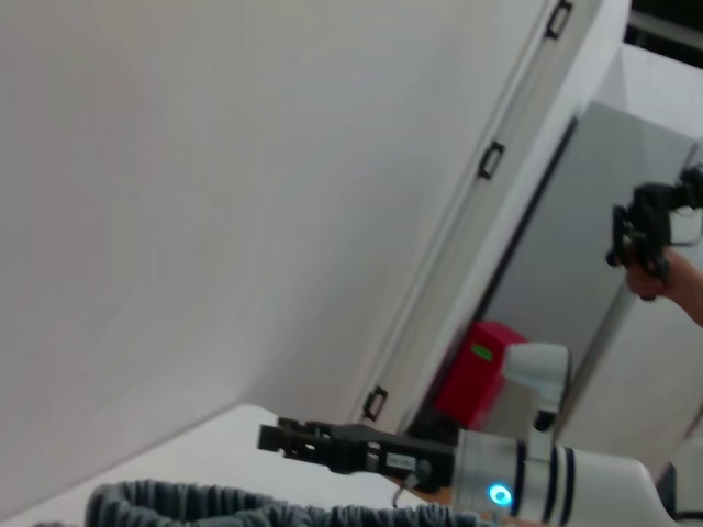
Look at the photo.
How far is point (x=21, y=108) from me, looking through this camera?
32.9 centimetres

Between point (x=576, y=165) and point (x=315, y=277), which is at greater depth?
point (x=576, y=165)

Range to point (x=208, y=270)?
55.0 centimetres

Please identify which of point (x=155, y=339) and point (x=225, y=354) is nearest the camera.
point (x=155, y=339)

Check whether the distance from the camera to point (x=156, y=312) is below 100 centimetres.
yes

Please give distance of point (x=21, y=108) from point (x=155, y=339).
24.0 centimetres

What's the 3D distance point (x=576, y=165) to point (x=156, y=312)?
161.7 centimetres

